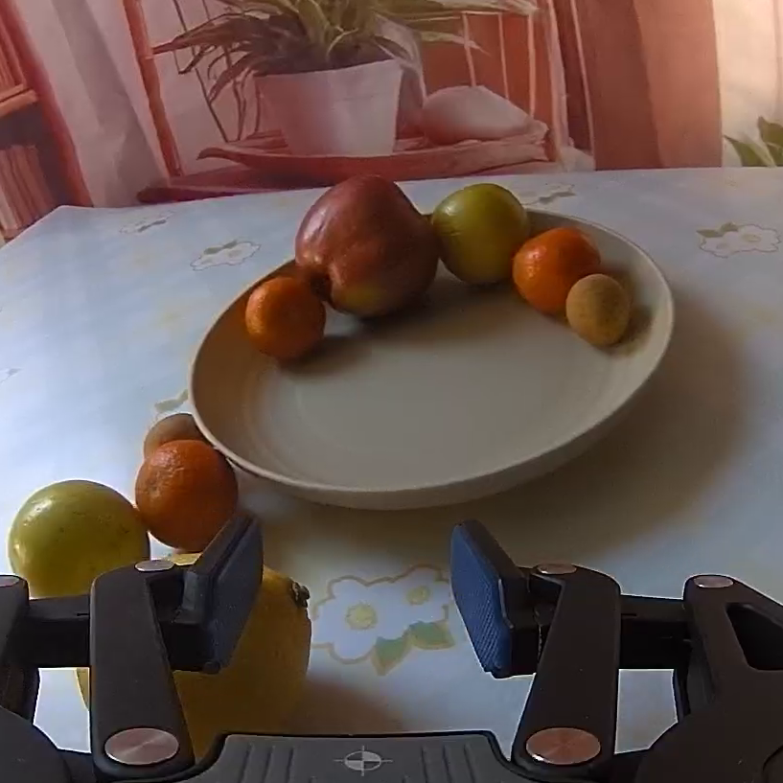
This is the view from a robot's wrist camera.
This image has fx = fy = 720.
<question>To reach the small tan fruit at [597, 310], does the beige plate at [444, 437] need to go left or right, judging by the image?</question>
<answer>right</answer>
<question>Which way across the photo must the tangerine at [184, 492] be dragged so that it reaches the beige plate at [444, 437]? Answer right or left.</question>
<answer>right</answer>
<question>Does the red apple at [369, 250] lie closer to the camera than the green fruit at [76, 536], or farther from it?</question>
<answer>farther</answer>
